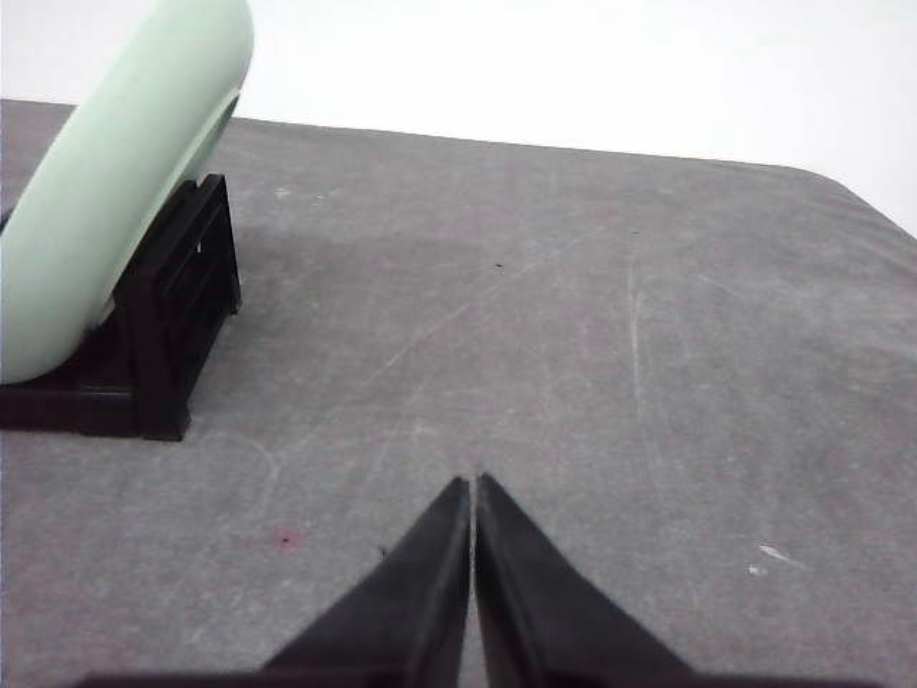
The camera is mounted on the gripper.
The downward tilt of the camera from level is 34 degrees.
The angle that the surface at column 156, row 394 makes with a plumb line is 4 degrees.
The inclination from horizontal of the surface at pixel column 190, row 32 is 71 degrees.
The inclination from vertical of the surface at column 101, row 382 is 59 degrees.
